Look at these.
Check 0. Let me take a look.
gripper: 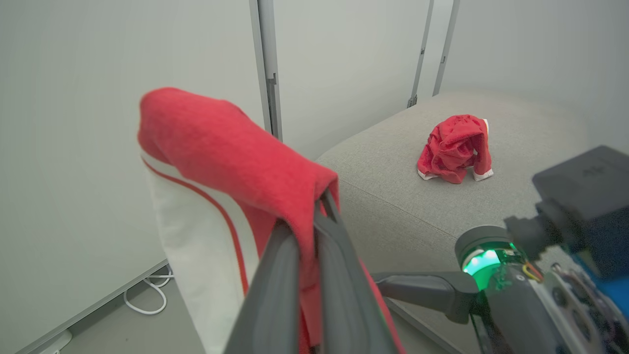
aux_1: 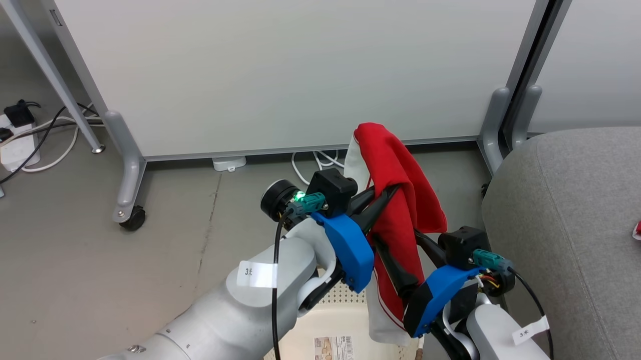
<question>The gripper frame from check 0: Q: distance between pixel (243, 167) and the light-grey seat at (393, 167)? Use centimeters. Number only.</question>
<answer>48.7</answer>
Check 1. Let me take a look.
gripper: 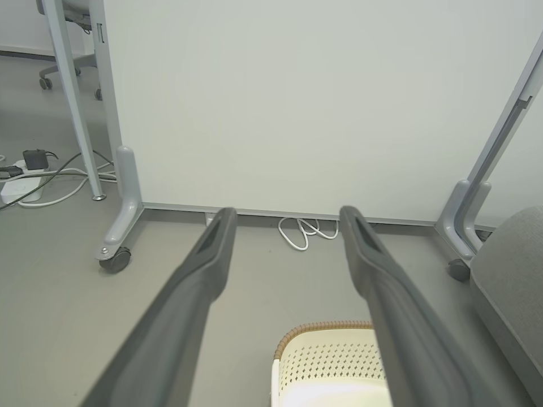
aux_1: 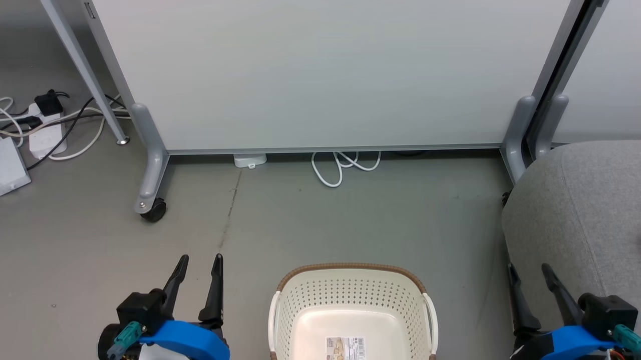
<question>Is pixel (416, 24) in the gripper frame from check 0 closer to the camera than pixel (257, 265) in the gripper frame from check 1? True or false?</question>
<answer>false</answer>
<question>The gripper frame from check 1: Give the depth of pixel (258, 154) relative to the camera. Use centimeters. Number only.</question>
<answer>72.5</answer>
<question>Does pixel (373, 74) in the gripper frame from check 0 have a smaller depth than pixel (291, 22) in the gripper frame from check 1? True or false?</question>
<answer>false</answer>
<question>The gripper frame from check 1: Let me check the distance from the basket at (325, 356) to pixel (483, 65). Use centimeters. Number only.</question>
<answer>73.9</answer>
